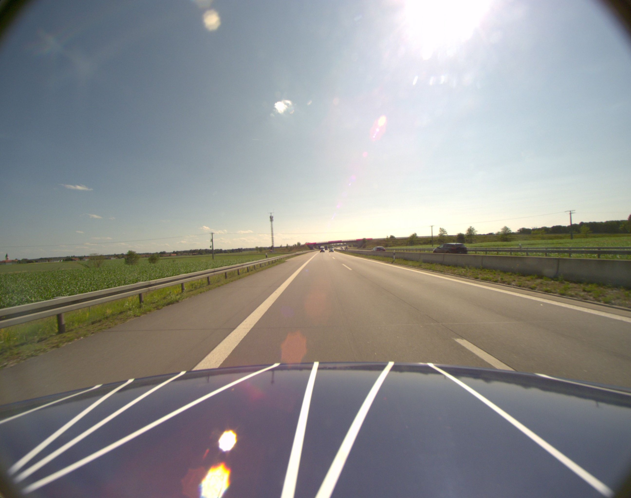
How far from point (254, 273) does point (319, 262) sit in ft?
37.1

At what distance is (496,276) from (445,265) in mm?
4682

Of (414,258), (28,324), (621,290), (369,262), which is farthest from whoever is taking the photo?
(369,262)

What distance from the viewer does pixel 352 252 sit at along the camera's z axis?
57399 mm

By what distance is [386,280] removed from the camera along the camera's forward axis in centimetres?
1078

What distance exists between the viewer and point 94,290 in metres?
19.9

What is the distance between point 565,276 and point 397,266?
10.9m

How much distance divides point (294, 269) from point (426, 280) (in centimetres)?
1037

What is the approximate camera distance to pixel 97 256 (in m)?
70.6

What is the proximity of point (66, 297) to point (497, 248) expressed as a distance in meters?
43.2

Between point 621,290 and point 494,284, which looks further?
point 494,284

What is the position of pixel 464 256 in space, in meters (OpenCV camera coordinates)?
(8.48, 0.28, 12.74)

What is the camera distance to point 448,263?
14.1 m

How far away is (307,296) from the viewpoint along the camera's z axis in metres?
7.76

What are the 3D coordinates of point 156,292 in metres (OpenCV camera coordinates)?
(-4.84, 1.24, 6.71)

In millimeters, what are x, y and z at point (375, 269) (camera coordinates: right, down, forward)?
(4284, 1311, 16255)

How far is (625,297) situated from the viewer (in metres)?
5.51

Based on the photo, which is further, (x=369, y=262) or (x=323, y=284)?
(x=369, y=262)

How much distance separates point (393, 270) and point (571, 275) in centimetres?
847

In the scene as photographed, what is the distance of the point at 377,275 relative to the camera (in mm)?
12981

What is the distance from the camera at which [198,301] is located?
743 cm

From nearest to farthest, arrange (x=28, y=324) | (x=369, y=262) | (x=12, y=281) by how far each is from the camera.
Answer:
(x=28, y=324)
(x=369, y=262)
(x=12, y=281)

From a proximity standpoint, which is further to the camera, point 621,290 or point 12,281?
point 12,281
